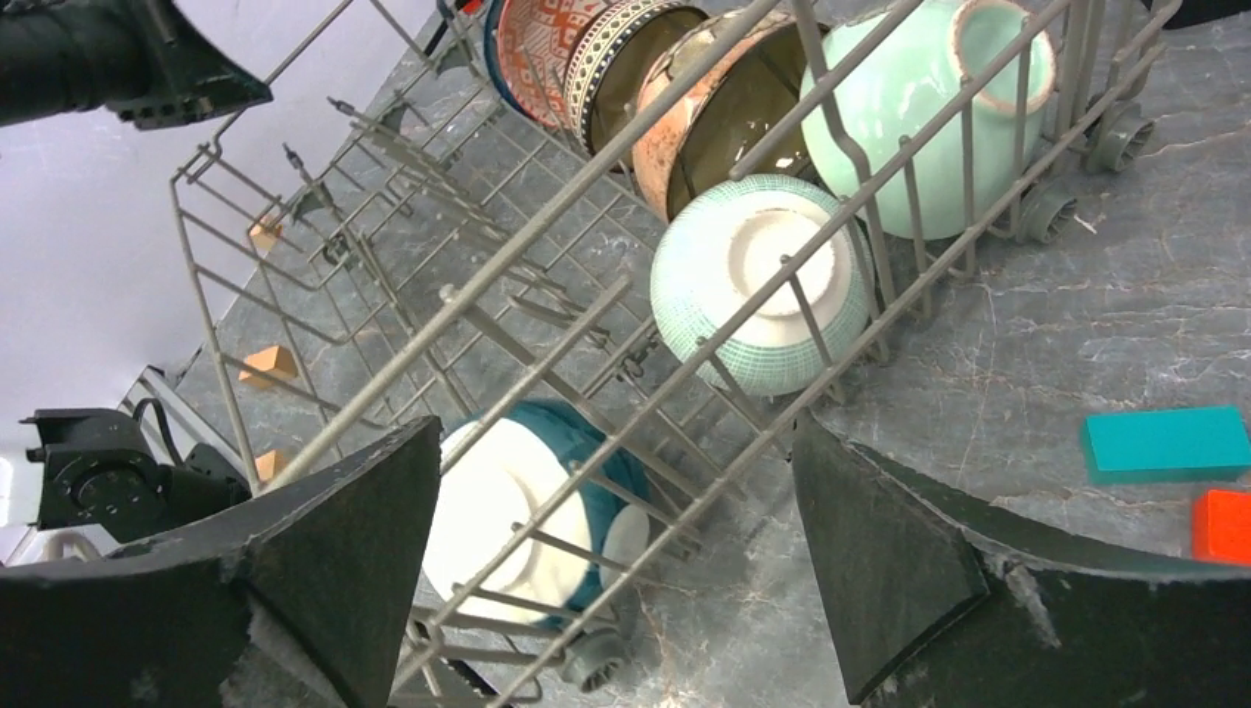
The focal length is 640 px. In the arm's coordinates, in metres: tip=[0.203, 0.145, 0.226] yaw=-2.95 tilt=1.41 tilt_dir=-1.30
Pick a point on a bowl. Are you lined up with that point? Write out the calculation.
Bowl: pixel (748, 221)
Where the gripper would land, going straight down: (816, 577)
Error right in the picture ~ 0.016 m (measured in the arm's xy plane; from this camera angle, the point appears left of the landing spot)
Error up in the picture ~ 0.130 m
Picture right, in the arm's axes = (cos(yaw), sin(yaw)) = (cos(-2.95), sin(-2.95)) = (-0.982, -0.190)
Picture up, in the arm's axes = (-sin(yaw), cos(yaw)) = (0.190, -0.982)
Move = error right * picture right + error up * picture up = 0.016 * (-0.982, -0.190) + 0.130 * (0.190, -0.982) = (0.009, -0.131) m
New position = tip + move = (0.203, 0.145) + (0.009, -0.131) = (0.212, 0.014) m
Distance to move = sqrt(0.009**2 + (-0.131)**2) = 0.131 m
Lined up (within 0.02 m)? 0.131 >= 0.02, so no
